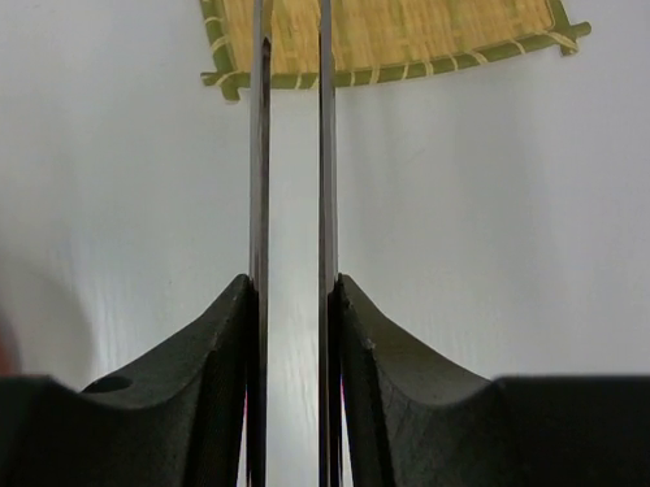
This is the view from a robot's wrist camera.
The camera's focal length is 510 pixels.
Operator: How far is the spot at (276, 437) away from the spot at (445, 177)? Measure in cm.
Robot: The spot at (276, 437) and the spot at (445, 177) sit about 18.1 cm from each other.
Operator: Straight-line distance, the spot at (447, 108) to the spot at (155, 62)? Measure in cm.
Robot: distance from the spot at (447, 108) to the spot at (155, 62) is roughly 17.5 cm
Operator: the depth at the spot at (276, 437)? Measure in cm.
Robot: The spot at (276, 437) lies at roughly 29.2 cm from the camera.
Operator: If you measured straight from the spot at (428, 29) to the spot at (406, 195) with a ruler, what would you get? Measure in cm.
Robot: The straight-line distance between the spot at (428, 29) and the spot at (406, 195) is 10.0 cm.
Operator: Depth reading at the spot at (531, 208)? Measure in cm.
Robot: From the lens, the spot at (531, 208) is about 31.8 cm away.
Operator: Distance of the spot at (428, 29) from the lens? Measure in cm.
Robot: Relative to the camera, the spot at (428, 29) sits at a depth of 30.0 cm.
